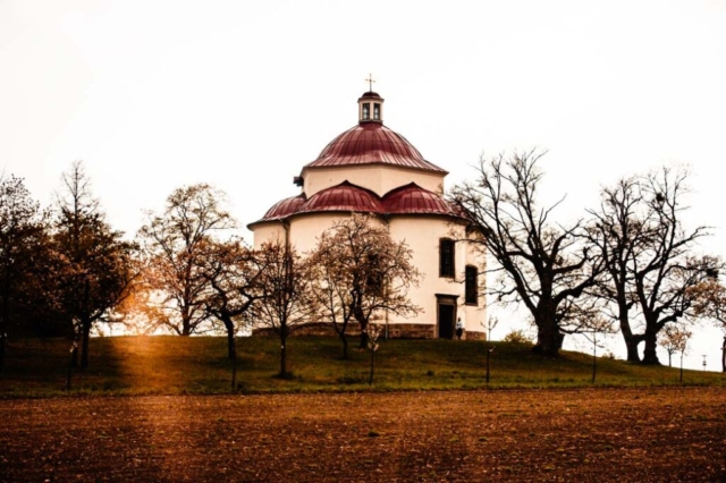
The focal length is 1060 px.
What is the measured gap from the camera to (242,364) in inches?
1855

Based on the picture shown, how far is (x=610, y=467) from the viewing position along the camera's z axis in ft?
62.6

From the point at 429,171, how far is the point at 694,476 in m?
49.6

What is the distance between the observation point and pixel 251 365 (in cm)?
4694

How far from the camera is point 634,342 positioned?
194 ft

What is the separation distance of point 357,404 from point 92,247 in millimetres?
20538

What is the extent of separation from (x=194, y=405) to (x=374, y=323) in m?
26.2

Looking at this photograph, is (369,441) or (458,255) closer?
(369,441)

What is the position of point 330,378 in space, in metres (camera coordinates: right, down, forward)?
(-1.29, 5.47, 42.28)

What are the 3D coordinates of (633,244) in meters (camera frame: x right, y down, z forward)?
(14.09, 0.15, 55.03)

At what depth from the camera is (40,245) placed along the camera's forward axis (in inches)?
1775

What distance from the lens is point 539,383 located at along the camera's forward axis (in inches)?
1583

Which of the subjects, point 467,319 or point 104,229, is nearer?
point 104,229

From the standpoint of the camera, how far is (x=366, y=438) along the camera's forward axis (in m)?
23.1

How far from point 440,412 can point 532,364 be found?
22969mm

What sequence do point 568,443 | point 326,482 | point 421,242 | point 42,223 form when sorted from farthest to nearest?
point 421,242, point 42,223, point 568,443, point 326,482

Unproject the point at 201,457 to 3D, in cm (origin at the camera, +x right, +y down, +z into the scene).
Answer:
(-314, 420, 2053)

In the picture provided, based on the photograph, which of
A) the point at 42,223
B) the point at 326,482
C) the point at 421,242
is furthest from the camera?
the point at 421,242

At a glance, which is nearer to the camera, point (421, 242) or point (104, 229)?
point (104, 229)

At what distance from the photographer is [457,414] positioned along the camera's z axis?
91.7ft

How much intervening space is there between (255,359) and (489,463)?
97.8 feet

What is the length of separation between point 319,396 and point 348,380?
6443 millimetres

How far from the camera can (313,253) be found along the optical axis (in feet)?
184
